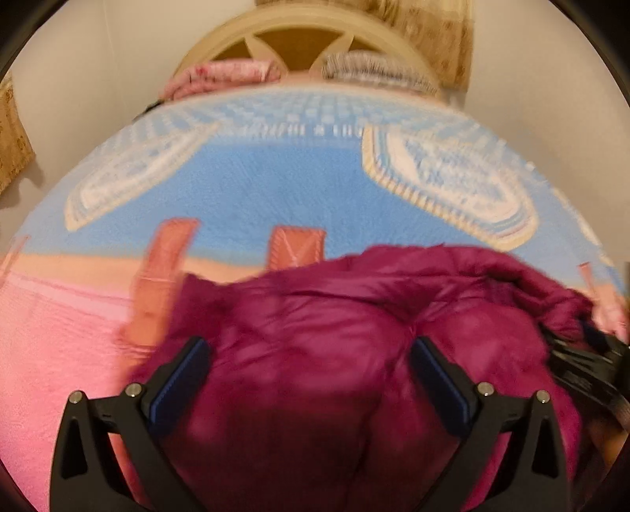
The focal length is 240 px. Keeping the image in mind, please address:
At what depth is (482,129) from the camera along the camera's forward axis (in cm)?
59.9

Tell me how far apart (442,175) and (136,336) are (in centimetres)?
43.4

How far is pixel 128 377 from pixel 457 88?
2073mm

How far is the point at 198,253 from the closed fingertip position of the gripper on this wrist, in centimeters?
13.0

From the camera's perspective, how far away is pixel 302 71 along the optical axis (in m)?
1.13

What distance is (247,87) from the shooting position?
813 mm

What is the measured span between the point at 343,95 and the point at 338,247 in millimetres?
723

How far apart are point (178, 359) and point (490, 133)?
40.86 inches

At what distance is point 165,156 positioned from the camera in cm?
35.0

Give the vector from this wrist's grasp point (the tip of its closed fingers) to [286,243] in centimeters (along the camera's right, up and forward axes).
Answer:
(-1.8, 5.6, 8.1)

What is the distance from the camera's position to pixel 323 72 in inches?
38.93

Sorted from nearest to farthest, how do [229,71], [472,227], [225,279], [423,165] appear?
[225,279], [472,227], [423,165], [229,71]

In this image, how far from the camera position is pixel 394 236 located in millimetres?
220

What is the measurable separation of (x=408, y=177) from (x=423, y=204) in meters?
0.07

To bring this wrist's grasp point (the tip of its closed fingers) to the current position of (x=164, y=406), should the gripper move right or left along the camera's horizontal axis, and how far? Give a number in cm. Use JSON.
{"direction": "left", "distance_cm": 4.9}

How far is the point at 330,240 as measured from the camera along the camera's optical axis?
214mm

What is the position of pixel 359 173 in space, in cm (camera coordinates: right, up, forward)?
(6.8, 12.5, 29.8)

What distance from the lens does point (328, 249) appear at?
207mm

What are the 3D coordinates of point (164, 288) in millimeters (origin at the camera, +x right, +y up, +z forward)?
(-120, -17, 176)

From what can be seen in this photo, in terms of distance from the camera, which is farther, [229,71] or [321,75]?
[321,75]

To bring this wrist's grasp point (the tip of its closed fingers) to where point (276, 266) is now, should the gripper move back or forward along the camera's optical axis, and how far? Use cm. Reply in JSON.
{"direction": "forward", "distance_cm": 6.3}

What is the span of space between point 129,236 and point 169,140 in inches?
12.99

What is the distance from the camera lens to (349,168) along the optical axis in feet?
0.99

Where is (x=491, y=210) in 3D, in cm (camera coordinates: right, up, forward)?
(26.9, 8.4, 27.0)

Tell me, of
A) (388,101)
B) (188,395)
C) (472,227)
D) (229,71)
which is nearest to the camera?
(188,395)

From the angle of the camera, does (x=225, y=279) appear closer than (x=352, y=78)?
Yes
